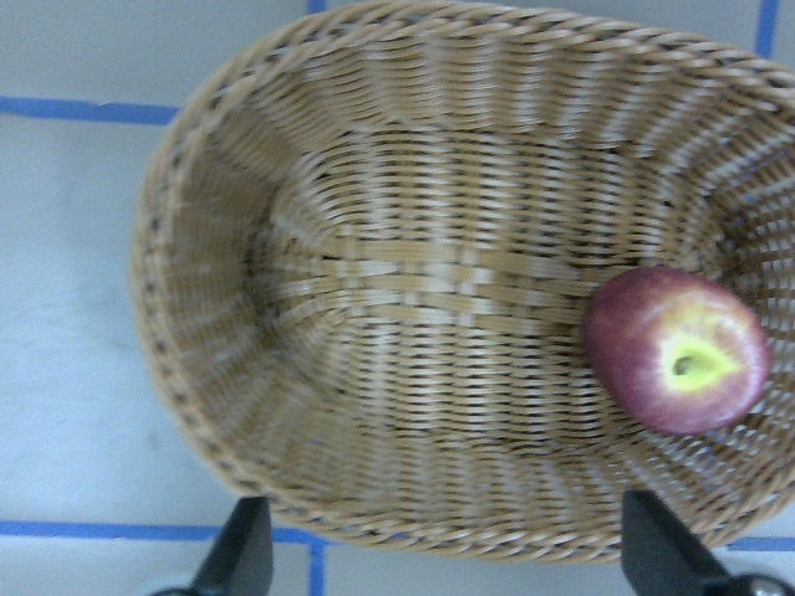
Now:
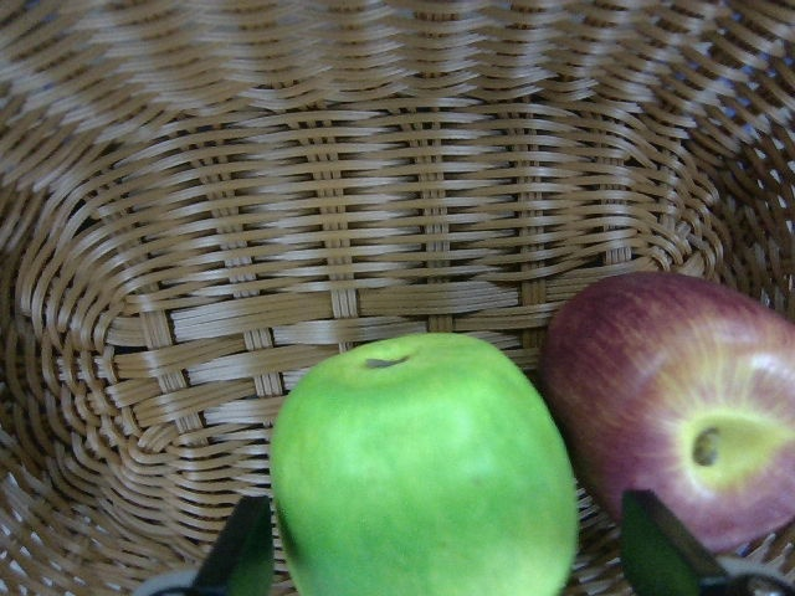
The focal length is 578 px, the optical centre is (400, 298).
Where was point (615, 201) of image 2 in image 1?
[653, 226]
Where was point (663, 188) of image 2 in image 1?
[687, 224]
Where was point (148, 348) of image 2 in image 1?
[342, 259]
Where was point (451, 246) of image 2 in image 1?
[542, 233]
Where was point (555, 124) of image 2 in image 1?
[622, 170]
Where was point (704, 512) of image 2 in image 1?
[674, 403]
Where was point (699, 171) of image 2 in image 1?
[712, 219]
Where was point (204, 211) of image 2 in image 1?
[393, 181]
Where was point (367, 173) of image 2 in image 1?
[497, 177]
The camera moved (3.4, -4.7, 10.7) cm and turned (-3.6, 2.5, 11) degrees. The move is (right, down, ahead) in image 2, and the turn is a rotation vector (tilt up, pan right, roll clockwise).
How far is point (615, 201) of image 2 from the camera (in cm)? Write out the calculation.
Same point in image 1: (653, 226)
Lens distortion: small
Without the rotation = (653, 226) rotated by (3.6, -2.5, -11) degrees = (605, 146)
Disparity in y = 146 - 201 = -55 px
Pixels from centre = 146 - 298 = -152 px
Depth = (focal length · move down - pixels from centre · move ahead) / disparity = (578 · (-4.7) - (-152) · 10.7) / (-55) = (-2716.6 - (-1626.4)) / (-55) = -1090.2 / (-55) = 19.8 cm
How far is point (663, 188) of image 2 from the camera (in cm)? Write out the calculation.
Same point in image 1: (687, 224)
Lens distortion: small
Without the rotation = (687, 224) rotated by (3.6, -2.5, -11) degrees = (637, 138)
Disparity in y = 138 - 188 = -50 px
Pixels from centre = 138 - 298 = -160 px
Depth = (focal length · move down - pixels from centre · move ahead) / disparity = (578 · (-4.7) - (-160) · 10.7) / (-50) = (-2716.6 - (-1712)) / (-50) = -1004.6 / (-50) = 20.1 cm
